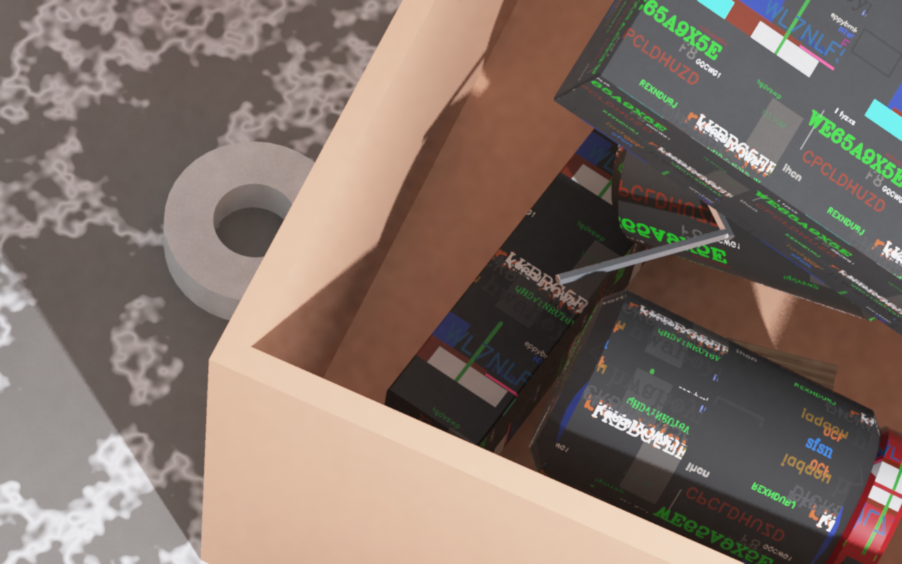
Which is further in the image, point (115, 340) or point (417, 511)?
point (115, 340)

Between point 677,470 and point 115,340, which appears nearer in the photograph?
point 677,470

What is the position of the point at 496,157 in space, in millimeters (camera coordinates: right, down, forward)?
(18, -49, 1214)

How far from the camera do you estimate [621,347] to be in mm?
1024

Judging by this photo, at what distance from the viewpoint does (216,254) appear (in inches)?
45.88

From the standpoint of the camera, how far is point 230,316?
3.842ft

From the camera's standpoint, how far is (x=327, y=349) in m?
1.143

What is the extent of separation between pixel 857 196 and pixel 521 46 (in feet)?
0.905

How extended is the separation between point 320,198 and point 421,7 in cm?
8.3

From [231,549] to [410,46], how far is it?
0.656 ft

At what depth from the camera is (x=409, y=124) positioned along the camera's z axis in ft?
3.635

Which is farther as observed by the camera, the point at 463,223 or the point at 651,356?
the point at 463,223

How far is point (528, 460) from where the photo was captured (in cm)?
115.6

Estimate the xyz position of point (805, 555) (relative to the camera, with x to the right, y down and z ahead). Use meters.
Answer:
(0.119, 0.091, 1.027)

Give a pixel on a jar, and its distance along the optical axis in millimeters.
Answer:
(718,442), 1021 millimeters

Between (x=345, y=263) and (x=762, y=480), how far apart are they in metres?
0.177

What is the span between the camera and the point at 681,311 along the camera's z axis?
1190 mm

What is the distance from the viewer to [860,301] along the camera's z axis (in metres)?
1.044
